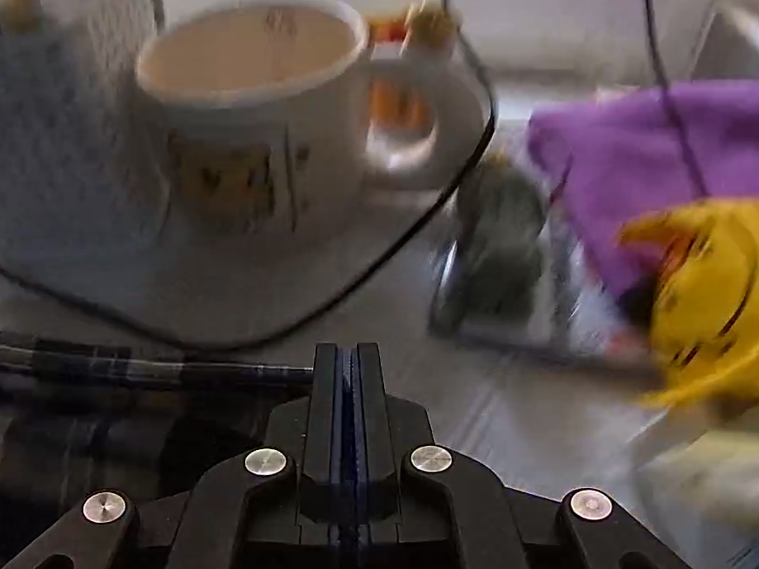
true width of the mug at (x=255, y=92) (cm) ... 12
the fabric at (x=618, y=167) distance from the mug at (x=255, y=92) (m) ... 0.16
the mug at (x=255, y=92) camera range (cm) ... 17
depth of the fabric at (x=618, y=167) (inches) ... 8
